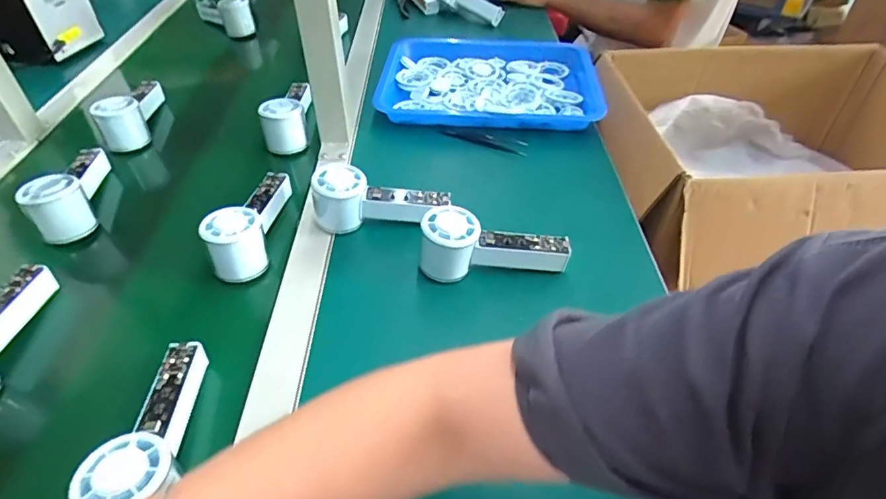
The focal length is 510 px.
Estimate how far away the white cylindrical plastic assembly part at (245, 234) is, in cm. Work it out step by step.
Endpoints: (206, 249), (292, 190)
Real span ≈ 11.2 cm
Span in the image = sqrt((292 - 206)^2 + (249 - 190)^2) = 104 px
Depth = focal length * real span / span in the image = 510 * 11.2 / 104 = 54.9 cm
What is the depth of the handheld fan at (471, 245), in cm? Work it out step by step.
Endpoints: (420, 247), (571, 247)
Real span ≈ 15.4 cm
Span in the image = 571 - 420 = 151 px
Depth = focal length * real span / span in the image = 510 * 15.4 / 151 = 52.0 cm
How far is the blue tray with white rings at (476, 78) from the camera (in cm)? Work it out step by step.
Endpoints: (373, 94), (606, 103)
Real span ≈ 36.4 cm
Span in the image = sqrt((606 - 373)^2 + (103 - 94)^2) = 233 px
Depth = focal length * real span / span in the image = 510 * 36.4 / 233 = 79.7 cm
